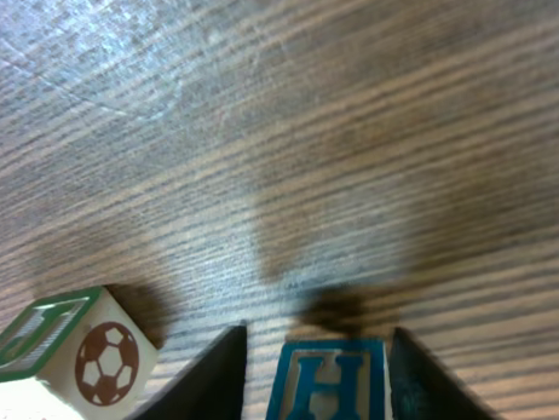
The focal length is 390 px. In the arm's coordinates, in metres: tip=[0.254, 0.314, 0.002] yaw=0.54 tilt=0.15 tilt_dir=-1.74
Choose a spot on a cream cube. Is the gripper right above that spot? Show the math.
Cream cube: at (64, 367)
Going straight down, the gripper lands at: (322, 302)
Error right in the picture ≈ -0.061 m
Error up in the picture ≈ -0.005 m
Picture right, in the arm's axes = (cos(yaw), sin(yaw)) = (cos(0.54), sin(0.54)) = (0.858, 0.514)
Picture up, in the arm's axes = (-sin(yaw), cos(yaw)) = (-0.514, 0.858)
Move = error right × picture right + error up × picture up = -0.061 × (0.858, 0.514) + (-0.005) × (-0.514, 0.858) = (-0.050, -0.036) m
Target = tip + move = (0.254, 0.314) + (-0.050, -0.036) = (0.204, 0.278) m
Length of the move = √((-0.050)² + (-0.036)²) = 0.062 m
Lined up (within 0.02 m)? 0.062 ≥ 0.02, so no
